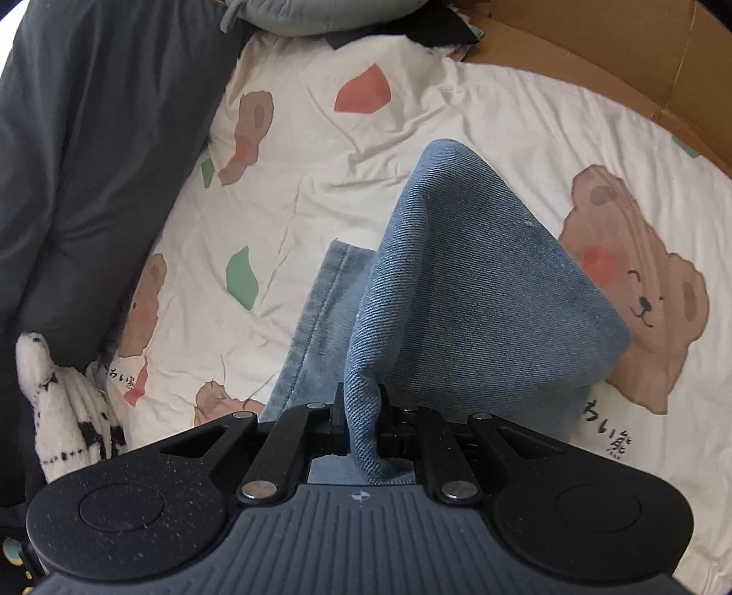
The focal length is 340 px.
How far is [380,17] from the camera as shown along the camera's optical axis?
0.314m

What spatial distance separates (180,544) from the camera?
0.131 feet

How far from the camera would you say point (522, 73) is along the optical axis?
308 mm

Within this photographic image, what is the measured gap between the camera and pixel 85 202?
0.382m

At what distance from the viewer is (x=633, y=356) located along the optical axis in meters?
0.240

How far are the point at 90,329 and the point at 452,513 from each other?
67.9 centimetres

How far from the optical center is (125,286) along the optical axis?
1.672 ft

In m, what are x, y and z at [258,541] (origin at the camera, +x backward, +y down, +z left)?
(-0.044, 0.036, 0.016)

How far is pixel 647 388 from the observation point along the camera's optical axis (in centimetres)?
23.2

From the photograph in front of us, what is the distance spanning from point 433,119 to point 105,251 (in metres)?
0.526

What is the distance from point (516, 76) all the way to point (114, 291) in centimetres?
69.7

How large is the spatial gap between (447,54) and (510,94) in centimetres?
11.3

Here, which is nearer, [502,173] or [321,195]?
[502,173]

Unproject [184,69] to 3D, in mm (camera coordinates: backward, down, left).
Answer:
(-346, -343, 250)

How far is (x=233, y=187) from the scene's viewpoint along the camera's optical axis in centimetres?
43.7

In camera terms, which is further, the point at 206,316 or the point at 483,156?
the point at 206,316
